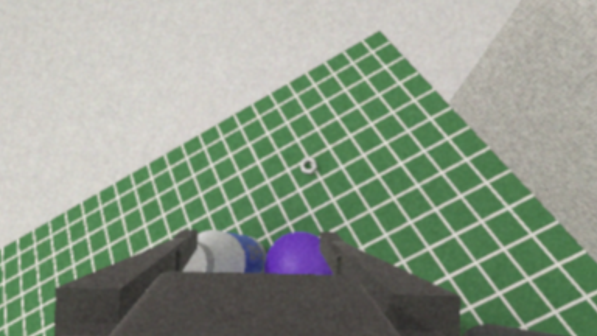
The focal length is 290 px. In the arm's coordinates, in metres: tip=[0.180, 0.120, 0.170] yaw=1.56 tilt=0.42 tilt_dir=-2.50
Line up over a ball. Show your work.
Ball: at (296, 255)
Going straight down, the gripper lands at: (290, 245)
Offset right in the image ≈ 0.005 m
Offset up in the image ≈ -0.008 m
Image right, in the arm's axes = (cos(yaw), sin(yaw)) = (cos(1.56), sin(1.56)) = (0.011, 1.000)
Image up, in the arm's axes = (-sin(yaw), cos(yaw)) = (-1.000, 0.011)
Move = offset right × image right + offset up × image up = 0.005 × (0.011, 1.000) + (-0.008) × (-1.000, 0.011) = (0.008, 0.005) m
Goal = tip + move = (0.180, 0.120) + (0.008, 0.005) = (0.188, 0.125) m
Distance to move = √(0.008² + 0.005²) = 0.009 m
Lined up to begin with (within 0.02 m)? 0.009 < 0.02, so yes
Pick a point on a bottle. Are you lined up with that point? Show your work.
Bottle: at (227, 254)
Going straight down, the gripper lands at: (290, 245)
Offset right in the image ≈ -0.041 m
Offset up in the image ≈ -0.007 m
Image right, in the arm's axes = (cos(yaw), sin(yaw)) = (cos(1.56), sin(1.56)) = (0.011, 1.000)
Image up, in the arm's axes = (-sin(yaw), cos(yaw)) = (-1.000, 0.011)
Move = offset right × image right + offset up × image up = -0.041 × (0.011, 1.000) + (-0.007) × (-1.000, 0.011) = (0.007, -0.041) m
Goal = tip + move = (0.180, 0.120) + (0.007, -0.041) = (0.187, 0.079) m
Distance to move = √(0.007² + (-0.041)²) = 0.042 m
Lined up (within 0.02 m)? 0.042 ≥ 0.02, so no
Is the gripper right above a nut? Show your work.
Nut: at (308, 161)
Going straight down, the gripper lands at: (290, 245)
Offset right in the image ≈ 0.013 m
Offset up in the image ≈ 0.090 m
Image right, in the arm's axes = (cos(yaw), sin(yaw)) = (cos(1.56), sin(1.56)) = (0.011, 1.000)
Image up, in the arm's axes = (-sin(yaw), cos(yaw)) = (-1.000, 0.011)
Move = offset right × image right + offset up × image up = 0.013 × (0.011, 1.000) + 0.090 × (-1.000, 0.011) = (-0.090, 0.014) m
Goal = tip + move = (0.180, 0.120) + (-0.090, 0.014) = (0.090, 0.134) m
Distance to move = √((-0.090)² + 0.014²) = 0.091 m
Lined up (within 0.02 m)? 0.091 ≥ 0.02, so no
